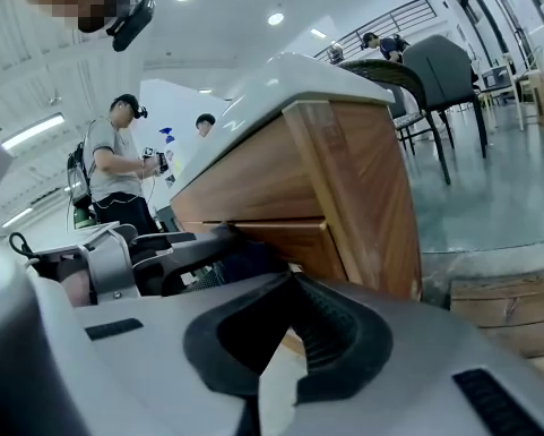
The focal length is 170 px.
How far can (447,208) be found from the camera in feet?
1.593

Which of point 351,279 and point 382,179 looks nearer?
point 351,279

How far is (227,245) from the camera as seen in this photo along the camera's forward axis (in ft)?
0.550

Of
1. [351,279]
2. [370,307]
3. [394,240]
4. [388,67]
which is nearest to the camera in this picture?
[370,307]

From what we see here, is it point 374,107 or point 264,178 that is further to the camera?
point 374,107

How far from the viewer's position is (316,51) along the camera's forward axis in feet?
12.373

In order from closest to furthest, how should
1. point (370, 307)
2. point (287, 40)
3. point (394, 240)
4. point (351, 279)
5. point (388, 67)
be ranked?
point (370, 307) < point (351, 279) < point (394, 240) < point (388, 67) < point (287, 40)

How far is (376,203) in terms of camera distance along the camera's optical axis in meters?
0.141

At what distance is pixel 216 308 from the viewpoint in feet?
0.232

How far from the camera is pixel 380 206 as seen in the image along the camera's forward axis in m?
0.149

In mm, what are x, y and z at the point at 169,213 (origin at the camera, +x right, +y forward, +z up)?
(-708, 1114, 15)

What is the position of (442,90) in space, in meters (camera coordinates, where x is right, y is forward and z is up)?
(1.016, 0.539, 0.739)

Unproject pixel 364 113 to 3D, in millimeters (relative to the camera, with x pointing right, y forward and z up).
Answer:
(101, 149, 113)

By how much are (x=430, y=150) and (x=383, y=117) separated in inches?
68.48

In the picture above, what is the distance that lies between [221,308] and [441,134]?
98.44 inches

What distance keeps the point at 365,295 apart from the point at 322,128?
95 millimetres

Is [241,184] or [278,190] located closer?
[278,190]

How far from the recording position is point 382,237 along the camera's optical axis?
14.9cm

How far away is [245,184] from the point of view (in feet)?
0.498

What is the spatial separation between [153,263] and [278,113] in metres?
0.140

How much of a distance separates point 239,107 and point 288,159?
49mm

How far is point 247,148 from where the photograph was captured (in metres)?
0.126

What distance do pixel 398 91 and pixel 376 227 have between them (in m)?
1.713
